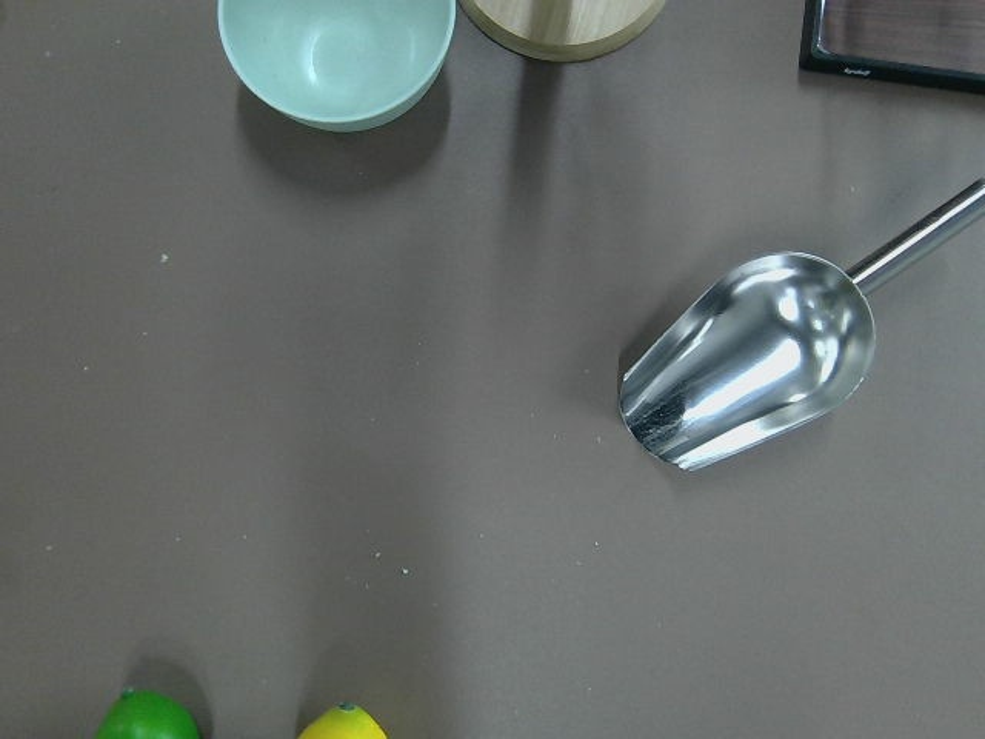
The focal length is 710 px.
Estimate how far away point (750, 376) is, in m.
0.418
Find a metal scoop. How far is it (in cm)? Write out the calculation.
Position in the image: (774, 345)
Opposite edges: (783, 253), (847, 398)
Size in the image = √((847 - 783)² + (398 - 253)²) = 158 px
Real size ≈ 9.1 cm
Depth = focal length × real size / size in the image = 710 × 9.1 / 158 = 40.9 cm
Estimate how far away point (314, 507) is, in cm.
43.9
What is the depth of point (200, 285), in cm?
44.9
